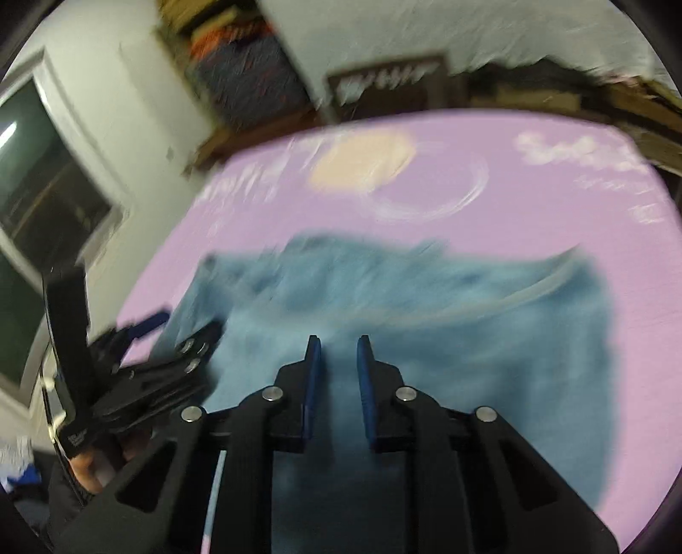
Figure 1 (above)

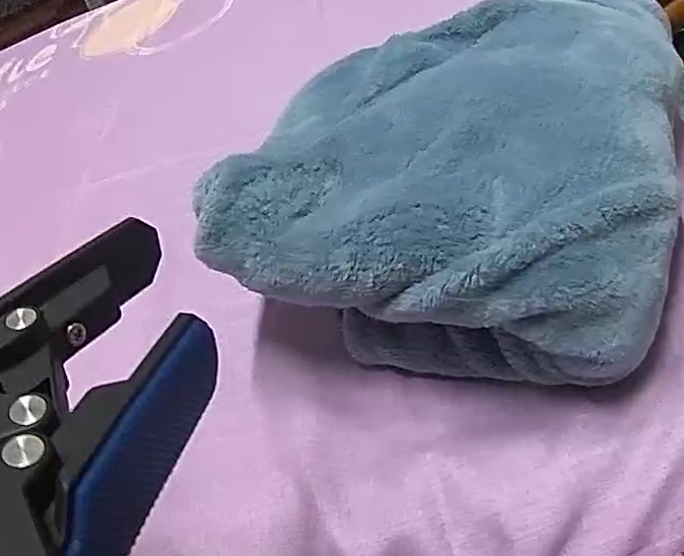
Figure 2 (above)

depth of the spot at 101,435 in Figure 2 approximately 0.085 metres
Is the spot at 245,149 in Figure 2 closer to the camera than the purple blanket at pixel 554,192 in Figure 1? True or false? false
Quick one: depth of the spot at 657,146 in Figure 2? approximately 0.221 metres
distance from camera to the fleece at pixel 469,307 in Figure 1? approximately 0.135 metres
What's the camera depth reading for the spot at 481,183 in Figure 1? approximately 0.239 metres
